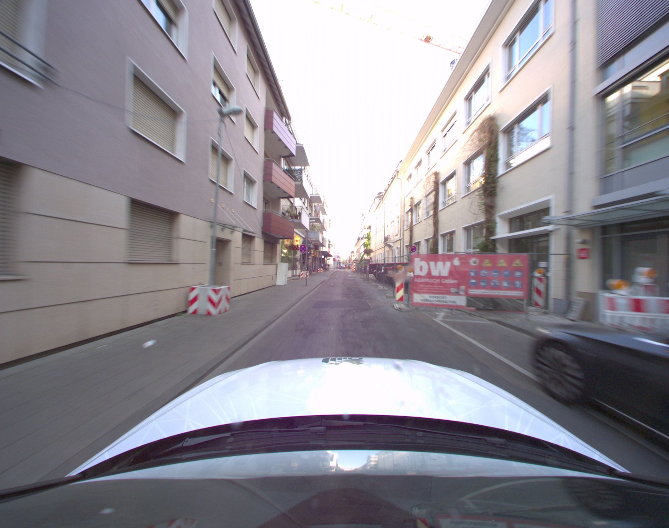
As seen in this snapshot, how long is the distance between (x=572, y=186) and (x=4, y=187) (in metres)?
12.8

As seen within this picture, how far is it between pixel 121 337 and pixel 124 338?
9cm

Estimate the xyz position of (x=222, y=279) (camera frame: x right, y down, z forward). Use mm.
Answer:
(-4597, 667, 9896)

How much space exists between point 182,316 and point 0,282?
3690 mm

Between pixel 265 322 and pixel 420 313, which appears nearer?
pixel 265 322

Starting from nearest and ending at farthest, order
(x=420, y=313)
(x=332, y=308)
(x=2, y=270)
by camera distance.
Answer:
(x=2, y=270)
(x=420, y=313)
(x=332, y=308)

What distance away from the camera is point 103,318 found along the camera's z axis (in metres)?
4.65

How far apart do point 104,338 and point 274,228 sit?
972cm

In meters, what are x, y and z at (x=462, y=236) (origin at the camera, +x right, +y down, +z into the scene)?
(7.53, -1.57, 15.26)

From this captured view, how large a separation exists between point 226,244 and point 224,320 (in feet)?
12.8

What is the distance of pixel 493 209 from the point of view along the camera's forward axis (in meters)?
11.9

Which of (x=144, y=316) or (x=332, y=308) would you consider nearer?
(x=144, y=316)

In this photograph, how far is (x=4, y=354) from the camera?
10.8 ft

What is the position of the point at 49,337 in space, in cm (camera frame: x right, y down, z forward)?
(-441, 113, 381)

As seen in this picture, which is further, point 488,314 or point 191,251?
point 488,314

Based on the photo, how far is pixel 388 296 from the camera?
12140mm

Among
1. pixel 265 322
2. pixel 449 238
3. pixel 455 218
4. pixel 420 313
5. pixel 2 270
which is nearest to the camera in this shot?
pixel 2 270

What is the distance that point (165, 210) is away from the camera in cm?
624

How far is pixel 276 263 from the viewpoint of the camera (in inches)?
655

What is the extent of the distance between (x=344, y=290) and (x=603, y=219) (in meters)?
11.7

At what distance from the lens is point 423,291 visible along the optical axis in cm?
853

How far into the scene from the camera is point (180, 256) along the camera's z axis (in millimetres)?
6851

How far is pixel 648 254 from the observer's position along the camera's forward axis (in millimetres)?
6021
